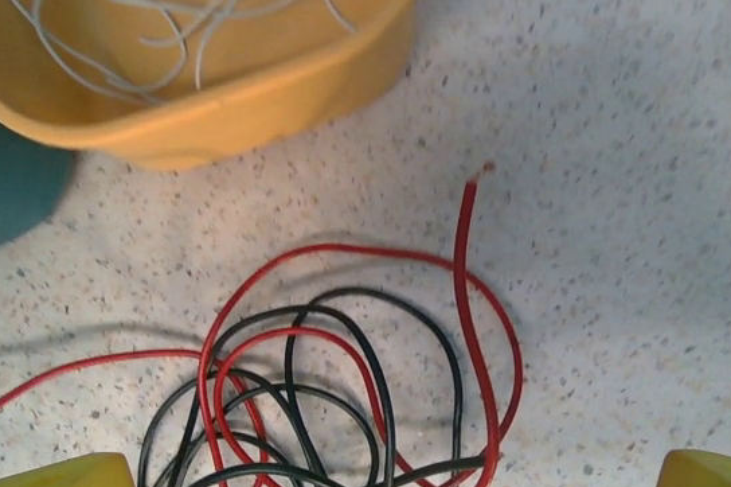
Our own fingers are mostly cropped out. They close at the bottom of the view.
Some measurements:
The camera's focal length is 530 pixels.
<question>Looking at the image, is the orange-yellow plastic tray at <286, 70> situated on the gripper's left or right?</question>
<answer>Left.</answer>
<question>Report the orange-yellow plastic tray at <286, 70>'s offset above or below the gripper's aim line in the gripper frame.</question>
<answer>Up: 6.0 centimeters.</answer>
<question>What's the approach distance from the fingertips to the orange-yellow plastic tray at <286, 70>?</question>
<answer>Approx. 10.2 centimeters.</answer>
